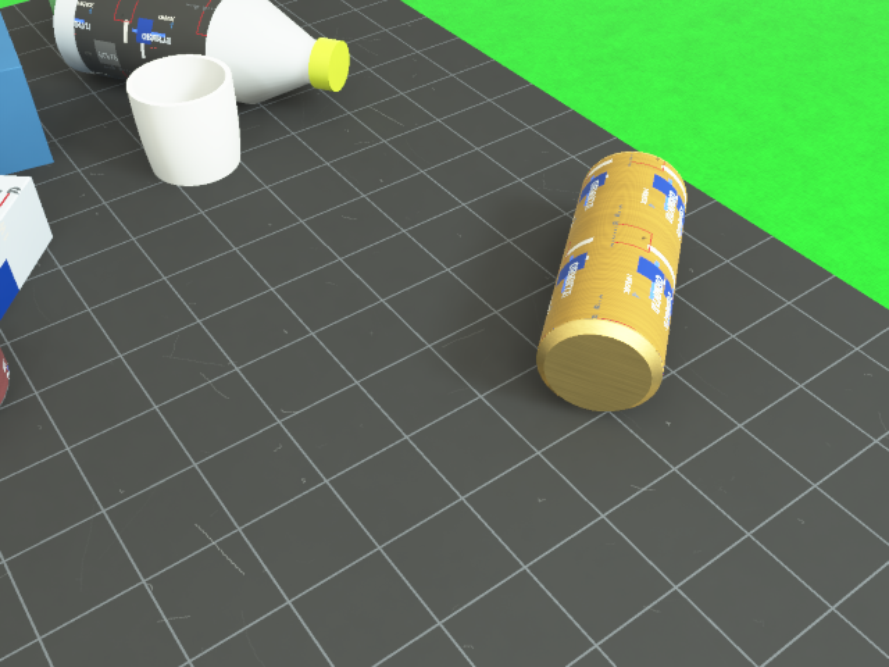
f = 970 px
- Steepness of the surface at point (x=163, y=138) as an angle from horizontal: 88°
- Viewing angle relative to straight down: 46°
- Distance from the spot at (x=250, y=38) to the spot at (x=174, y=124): 85 millimeters
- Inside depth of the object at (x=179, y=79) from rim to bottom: 50 millimeters
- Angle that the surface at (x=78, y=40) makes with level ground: 82°
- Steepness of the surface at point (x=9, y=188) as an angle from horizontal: 0°
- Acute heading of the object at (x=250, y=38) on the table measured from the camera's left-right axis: 20°
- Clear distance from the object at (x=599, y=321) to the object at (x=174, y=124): 199 millimeters
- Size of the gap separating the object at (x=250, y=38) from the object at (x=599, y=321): 175 millimeters
